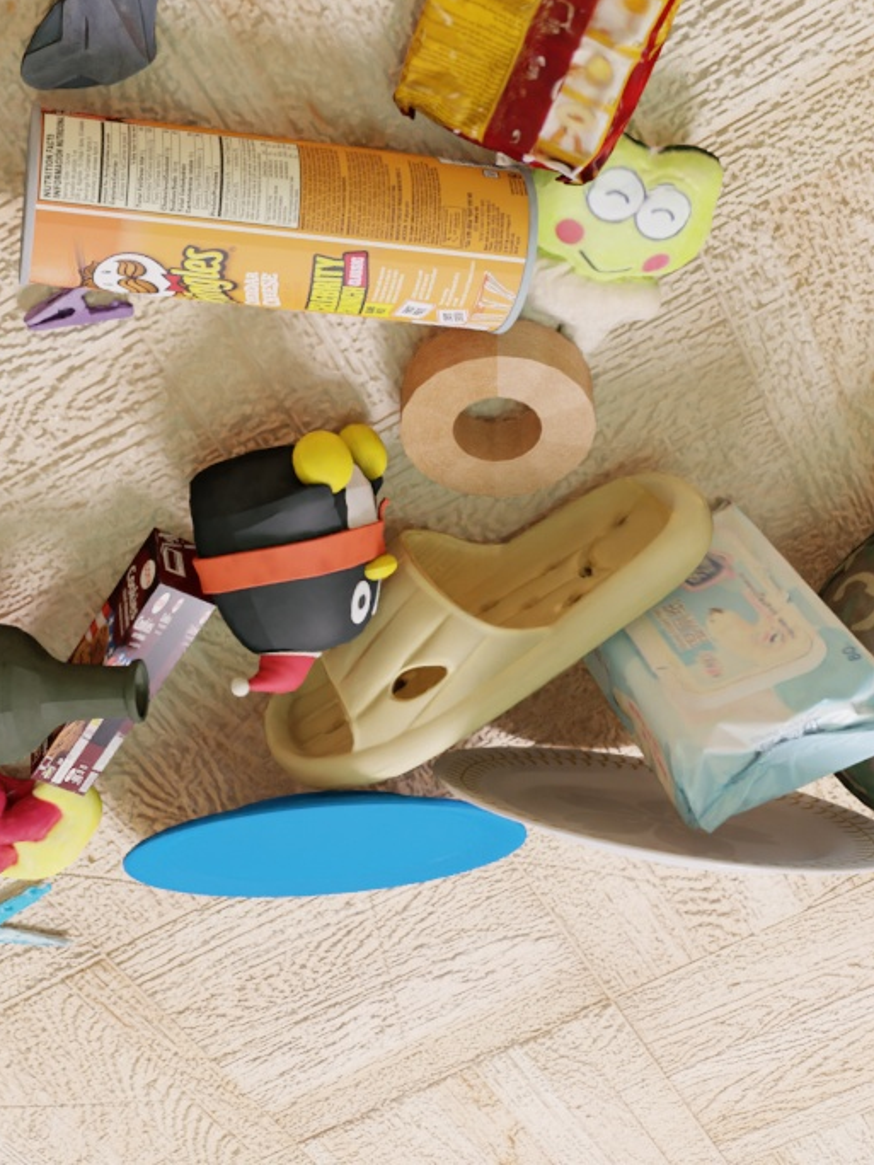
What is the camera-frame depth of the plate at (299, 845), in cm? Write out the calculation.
Edges: (125, 855), (525, 834)
Real size parallel to the image plane ~ 22.4 cm
Size in the image = sqrt((525 - 125)**2 + (855 - 834)**2) = 401 px
Focal length ~ 1560 px
Distance from the camera = focal length * real size / size in the image = 1560 * 22.4 / 401 = 87.1 cm
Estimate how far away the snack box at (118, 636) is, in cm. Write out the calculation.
Edges: (191, 542), (39, 781)
Real size parallel to the image plane ~ 14.9 cm
Size in the image = sqrt((191 - 39)**2 + (781 - 542)**2) = 283 px
Distance from the camera = focal length * real size / size in the image = 1560 * 14.9 / 283 = 82.1 cm
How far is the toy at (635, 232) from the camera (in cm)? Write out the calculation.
Edges: (622, 136), (622, 324)
Real size parallel to the image plane ~ 8.7 cm
Size in the image = 324 - 136 = 188 px
Distance from the camera = focal length * real size / size in the image = 1560 * 8.7 / 188 = 72.2 cm
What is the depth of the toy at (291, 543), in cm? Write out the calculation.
Edges: (296, 440), (295, 691)
Real size parallel to the image plane ~ 12.2 cm
Size in the image = sqrt((296 - 295)**2 + (691 - 440)**2) = 251 px
Distance from the camera = focal length * real size / size in the image = 1560 * 12.2 / 251 = 75.8 cm
